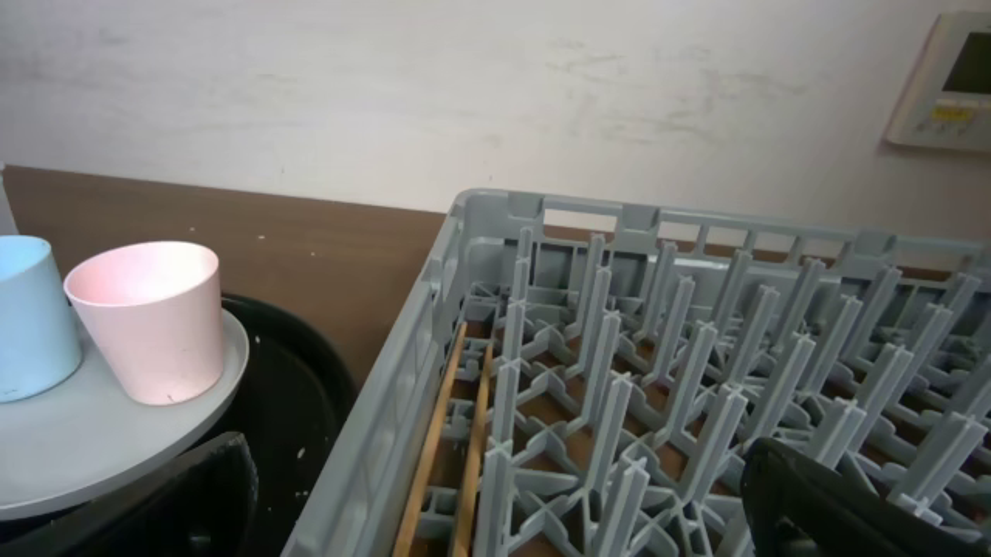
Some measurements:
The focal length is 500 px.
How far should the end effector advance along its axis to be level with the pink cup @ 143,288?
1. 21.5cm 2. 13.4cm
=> 1.
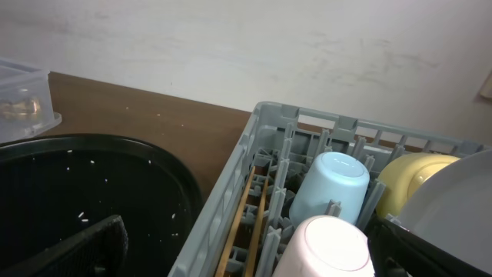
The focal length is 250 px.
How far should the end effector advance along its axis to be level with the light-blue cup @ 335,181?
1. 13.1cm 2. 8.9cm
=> 1.
